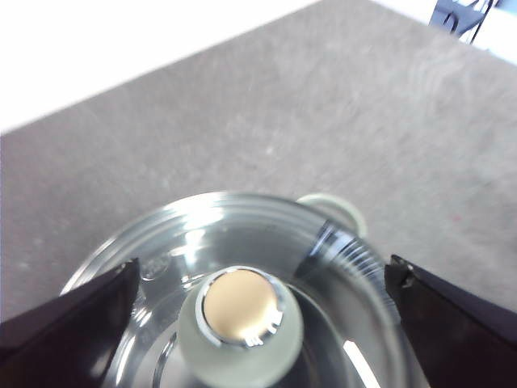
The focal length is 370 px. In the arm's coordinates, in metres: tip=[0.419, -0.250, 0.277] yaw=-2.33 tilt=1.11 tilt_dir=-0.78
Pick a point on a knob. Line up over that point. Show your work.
Knob: pixel (240, 324)
Where the gripper would land: (260, 358)
Offset right in the picture ≈ -0.010 m
Offset up in the picture ≈ 0.008 m
Picture right, in the arm's axes = (cos(yaw), sin(yaw)) = (cos(-2.33), sin(-2.33)) = (-0.688, -0.725)
Picture up, in the arm's axes = (-sin(yaw), cos(yaw)) = (0.725, -0.688)
Move = offset right × picture right + offset up × picture up = -0.010 × (-0.688, -0.725) + 0.008 × (0.725, -0.688) = (0.013, 0.002) m
New position = tip + move = (0.419, -0.250) + (0.013, 0.002) = (0.432, -0.248) m
Length of the move = √(0.013² + 0.002²) = 0.013 m
Lined up already (within 0.02 m)? 0.013 < 0.02, so yes
